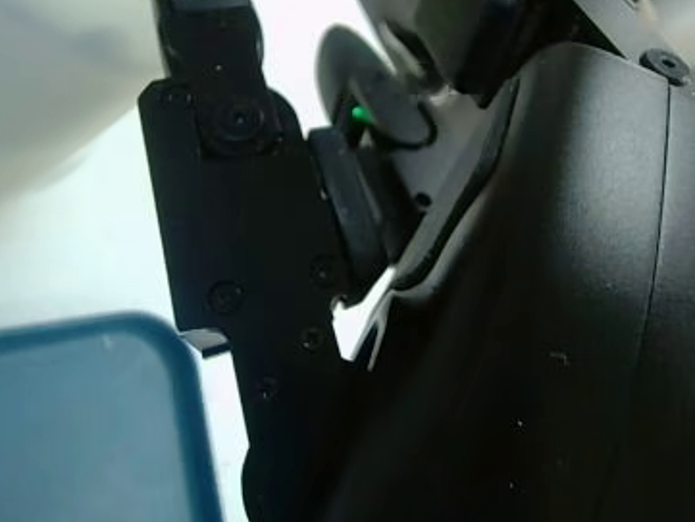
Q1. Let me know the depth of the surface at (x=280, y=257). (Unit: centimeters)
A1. 7.6

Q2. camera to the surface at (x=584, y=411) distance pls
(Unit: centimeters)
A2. 5.7

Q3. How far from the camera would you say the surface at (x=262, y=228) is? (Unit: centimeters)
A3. 7.7

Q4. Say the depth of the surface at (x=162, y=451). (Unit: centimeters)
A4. 27.2

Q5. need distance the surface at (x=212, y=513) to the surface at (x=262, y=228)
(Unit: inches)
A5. 9.2

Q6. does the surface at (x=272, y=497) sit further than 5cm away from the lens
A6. Yes

